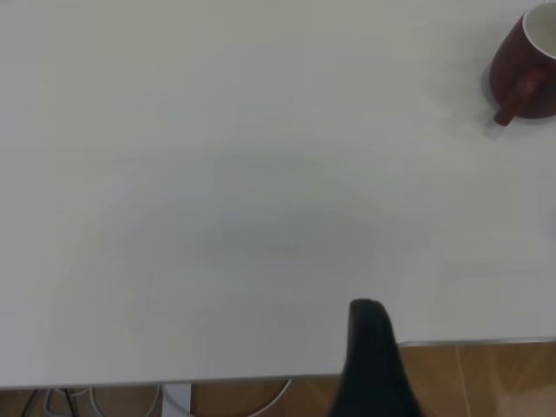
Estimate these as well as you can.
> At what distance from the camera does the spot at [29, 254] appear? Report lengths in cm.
The spot at [29, 254] sits about 48.7 centimeters away.
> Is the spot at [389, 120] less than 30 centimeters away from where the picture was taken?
no
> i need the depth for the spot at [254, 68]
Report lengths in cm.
About 57.9 centimeters from the camera.
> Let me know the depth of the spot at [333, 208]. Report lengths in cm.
The depth is 50.9 centimeters.
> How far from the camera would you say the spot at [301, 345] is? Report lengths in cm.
The camera is 45.5 centimeters from the spot at [301, 345].
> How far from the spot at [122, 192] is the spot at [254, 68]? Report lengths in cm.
Best guess: 19.5 centimeters.
